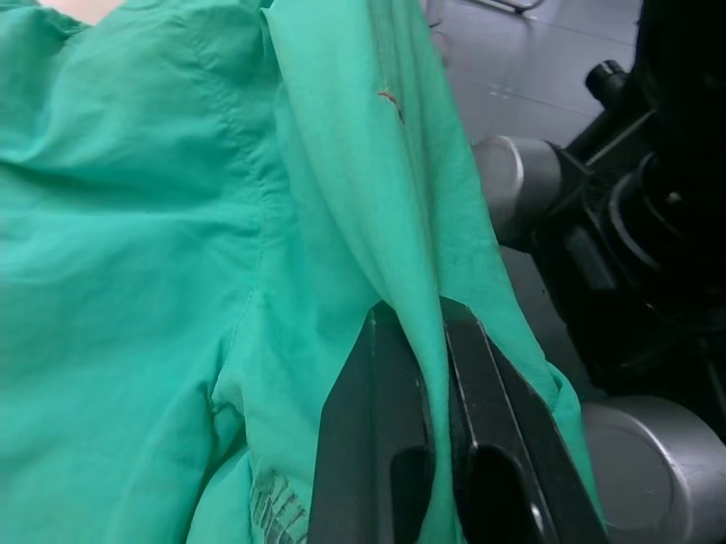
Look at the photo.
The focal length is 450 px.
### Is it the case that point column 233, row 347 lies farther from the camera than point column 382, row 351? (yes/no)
Yes

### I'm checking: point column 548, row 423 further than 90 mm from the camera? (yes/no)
No

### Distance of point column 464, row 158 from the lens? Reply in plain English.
Approximately 119 mm.

